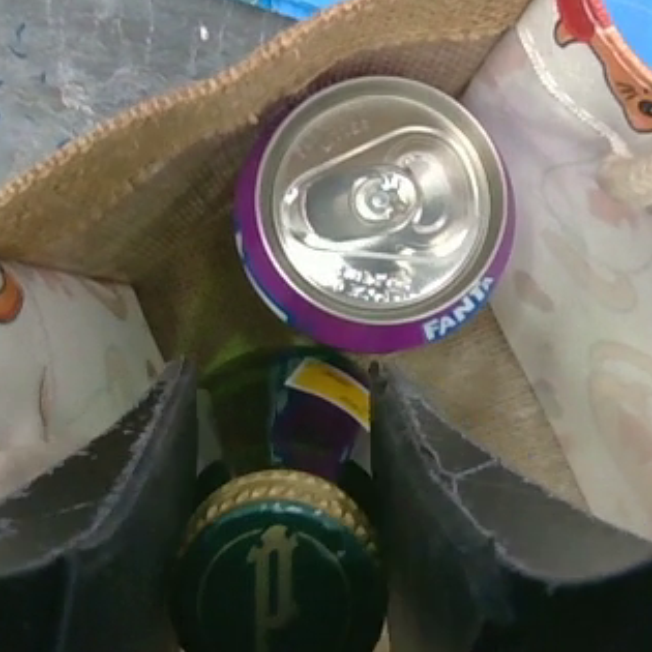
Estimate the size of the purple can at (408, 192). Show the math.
Physical span ≈ 6.0 cm
Opposite edges: (272, 306), (483, 130)
Span in the image = √((483 − 272)² + (306 − 130)²) = 275 px
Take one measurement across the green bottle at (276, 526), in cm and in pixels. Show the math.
Physical span ≈ 2.4 cm
Opposite edges: (189, 526), (371, 526)
Span in the image = 371 − 189 = 182 px
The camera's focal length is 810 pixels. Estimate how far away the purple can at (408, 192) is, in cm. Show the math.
Depth = focal length × physical span ÷ span in the image = 810 × 6.0 ÷ 275 = 17.7 cm
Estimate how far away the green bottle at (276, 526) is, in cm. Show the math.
Depth = focal length × physical span ÷ span in the image = 810 × 2.4 ÷ 182 = 10.7 cm
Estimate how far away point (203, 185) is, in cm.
19.6
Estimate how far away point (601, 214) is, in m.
0.184
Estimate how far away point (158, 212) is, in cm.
19.6
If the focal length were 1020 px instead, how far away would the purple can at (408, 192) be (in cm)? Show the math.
Depth = focal length × physical span ÷ span in the image = 1020 × 6.0 ÷ 275 = 22.3 cm
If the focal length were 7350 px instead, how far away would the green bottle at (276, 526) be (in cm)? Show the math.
Depth = focal length × physical span ÷ span in the image = 7350 × 2.4 ÷ 182 = 96.9 cm
